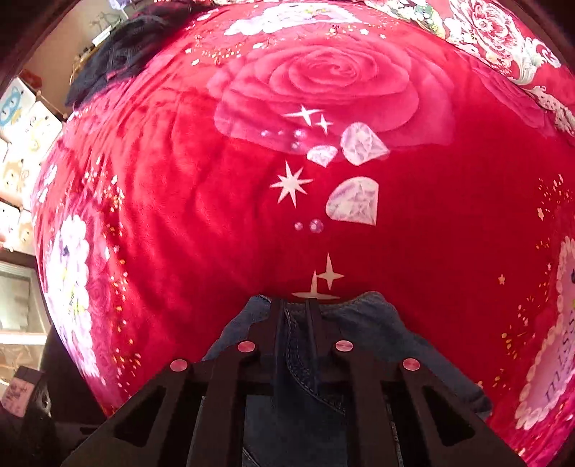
Which is farther from the spot the photo was taken from, the point at (430, 256) or the point at (206, 198)?
point at (206, 198)
Distance, the point at (472, 333) to the point at (323, 236)? Give it in m.
0.129
Does the photo show a red blanket? Yes or no?
yes
